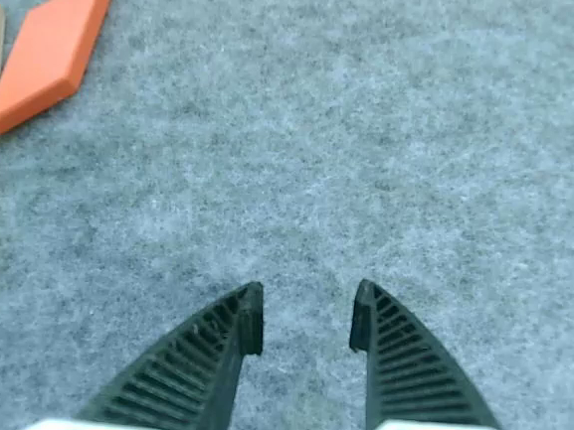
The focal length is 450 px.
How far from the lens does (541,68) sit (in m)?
0.161

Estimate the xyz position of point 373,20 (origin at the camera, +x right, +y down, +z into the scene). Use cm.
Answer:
(3.3, -7.5, 17.1)

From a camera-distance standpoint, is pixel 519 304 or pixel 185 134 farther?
pixel 185 134

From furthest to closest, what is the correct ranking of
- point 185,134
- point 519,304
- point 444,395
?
point 185,134 → point 519,304 → point 444,395

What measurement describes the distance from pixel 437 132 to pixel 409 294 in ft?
0.189

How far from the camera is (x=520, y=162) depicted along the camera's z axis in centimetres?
15.3

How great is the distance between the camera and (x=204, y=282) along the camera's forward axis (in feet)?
0.489

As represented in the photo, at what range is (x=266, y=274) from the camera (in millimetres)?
149

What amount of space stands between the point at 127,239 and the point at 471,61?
0.454 feet

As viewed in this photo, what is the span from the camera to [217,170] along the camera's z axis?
0.521 ft

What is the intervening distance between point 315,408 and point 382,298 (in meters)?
0.048

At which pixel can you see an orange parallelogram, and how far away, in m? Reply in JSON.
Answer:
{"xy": [52, 52], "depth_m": 0.165}

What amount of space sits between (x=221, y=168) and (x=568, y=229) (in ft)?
0.387

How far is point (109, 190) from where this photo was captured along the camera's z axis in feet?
0.523

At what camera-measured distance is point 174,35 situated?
0.175m

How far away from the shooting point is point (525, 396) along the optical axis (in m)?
0.135

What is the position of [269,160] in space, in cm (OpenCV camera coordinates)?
(-0.6, -1.9, 15.9)

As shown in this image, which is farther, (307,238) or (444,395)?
(307,238)
